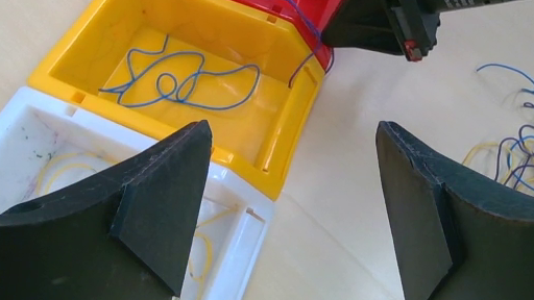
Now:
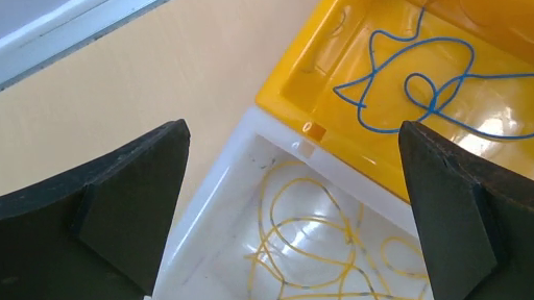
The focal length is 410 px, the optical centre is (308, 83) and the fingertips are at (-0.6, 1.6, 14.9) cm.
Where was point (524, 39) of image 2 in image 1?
[233, 46]
